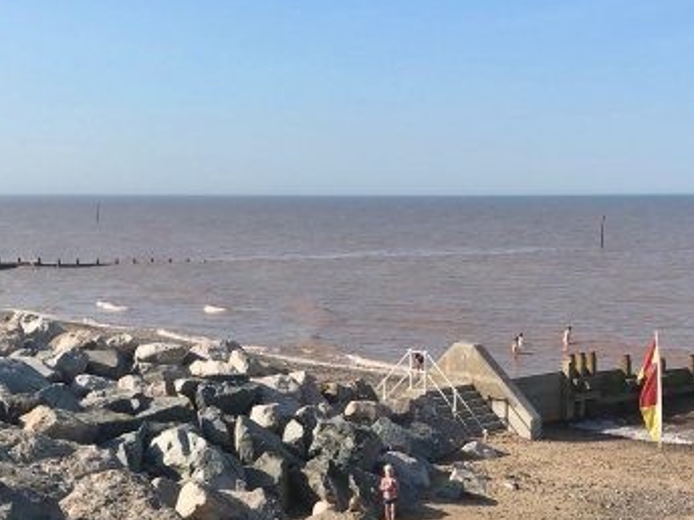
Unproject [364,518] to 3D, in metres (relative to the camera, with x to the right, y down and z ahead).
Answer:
(0.14, 2.21, 9.67)

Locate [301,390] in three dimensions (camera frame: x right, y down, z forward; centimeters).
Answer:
(-84, 243, 2142)

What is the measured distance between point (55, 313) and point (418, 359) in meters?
22.2

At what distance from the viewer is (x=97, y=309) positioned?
53980 mm

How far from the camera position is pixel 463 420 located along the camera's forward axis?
23.8m

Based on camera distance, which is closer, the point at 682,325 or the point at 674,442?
the point at 674,442

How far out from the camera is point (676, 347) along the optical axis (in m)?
39.8

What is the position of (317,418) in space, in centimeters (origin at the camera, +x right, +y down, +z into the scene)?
(-48, 259, 1868)

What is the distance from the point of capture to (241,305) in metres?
55.5

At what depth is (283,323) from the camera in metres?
48.2

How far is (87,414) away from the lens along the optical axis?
52.4ft

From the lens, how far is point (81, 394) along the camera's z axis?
1781 centimetres

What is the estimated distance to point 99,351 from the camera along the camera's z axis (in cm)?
2175

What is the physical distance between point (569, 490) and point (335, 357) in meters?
18.3

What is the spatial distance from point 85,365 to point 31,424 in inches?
224

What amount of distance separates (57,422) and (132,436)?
39.5 inches

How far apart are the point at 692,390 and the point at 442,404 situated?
9150 millimetres

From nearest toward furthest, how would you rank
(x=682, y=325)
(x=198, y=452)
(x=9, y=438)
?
1. (x=9, y=438)
2. (x=198, y=452)
3. (x=682, y=325)

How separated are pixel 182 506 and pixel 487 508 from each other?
289 inches

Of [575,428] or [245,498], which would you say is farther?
[575,428]

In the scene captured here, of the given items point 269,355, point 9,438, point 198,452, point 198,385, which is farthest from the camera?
point 269,355

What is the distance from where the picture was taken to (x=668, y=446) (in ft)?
79.0

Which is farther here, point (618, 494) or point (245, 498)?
point (618, 494)
